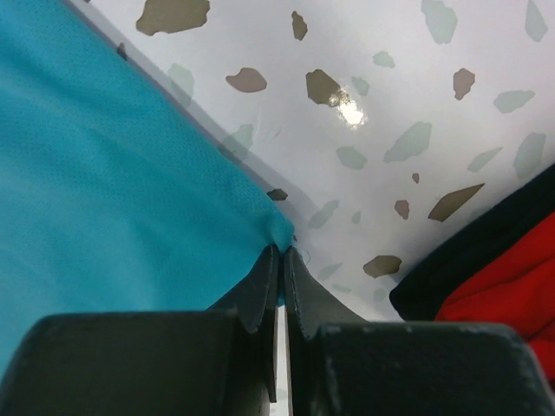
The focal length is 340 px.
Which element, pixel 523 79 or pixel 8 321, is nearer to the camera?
pixel 523 79

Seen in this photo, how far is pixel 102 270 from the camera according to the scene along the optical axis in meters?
0.159

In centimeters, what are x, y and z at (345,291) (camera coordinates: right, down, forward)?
(3.2, 4.1, 17.9)

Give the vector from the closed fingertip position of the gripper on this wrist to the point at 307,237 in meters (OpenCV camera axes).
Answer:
(0.012, -0.007, 0.011)

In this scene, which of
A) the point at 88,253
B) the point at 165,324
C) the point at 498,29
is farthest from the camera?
the point at 88,253

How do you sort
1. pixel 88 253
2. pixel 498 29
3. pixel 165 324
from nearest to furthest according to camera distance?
pixel 165 324, pixel 498 29, pixel 88 253

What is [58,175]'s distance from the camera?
134 mm

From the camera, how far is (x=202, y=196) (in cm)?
14.0

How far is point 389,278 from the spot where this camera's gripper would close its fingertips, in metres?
0.064

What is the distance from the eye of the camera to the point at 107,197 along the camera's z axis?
0.139 metres

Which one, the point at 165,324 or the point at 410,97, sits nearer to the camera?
the point at 165,324

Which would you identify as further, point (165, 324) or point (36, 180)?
point (36, 180)

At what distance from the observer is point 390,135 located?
5.42 inches

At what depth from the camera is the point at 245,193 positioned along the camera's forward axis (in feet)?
0.458

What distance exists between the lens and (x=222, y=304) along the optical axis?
0.084m

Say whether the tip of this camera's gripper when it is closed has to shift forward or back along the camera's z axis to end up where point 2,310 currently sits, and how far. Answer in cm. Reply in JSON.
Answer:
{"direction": "forward", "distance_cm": 2.0}

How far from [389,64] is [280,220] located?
0.074m

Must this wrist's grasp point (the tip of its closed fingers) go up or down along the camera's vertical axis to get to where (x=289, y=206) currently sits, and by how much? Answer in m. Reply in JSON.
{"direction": "up", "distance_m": 0.021}

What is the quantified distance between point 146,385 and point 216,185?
112 millimetres

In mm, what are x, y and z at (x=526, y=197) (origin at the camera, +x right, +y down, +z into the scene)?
(107, -7, 149)

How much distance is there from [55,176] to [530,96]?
0.623 ft

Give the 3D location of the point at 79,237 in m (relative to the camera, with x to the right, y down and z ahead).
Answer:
(-0.091, 0.011, 0.150)

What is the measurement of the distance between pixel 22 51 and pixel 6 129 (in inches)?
1.19

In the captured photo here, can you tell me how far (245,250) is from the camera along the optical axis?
155 mm

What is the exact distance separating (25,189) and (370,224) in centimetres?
14.7

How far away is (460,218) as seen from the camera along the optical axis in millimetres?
160

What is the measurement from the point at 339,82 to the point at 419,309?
106 mm
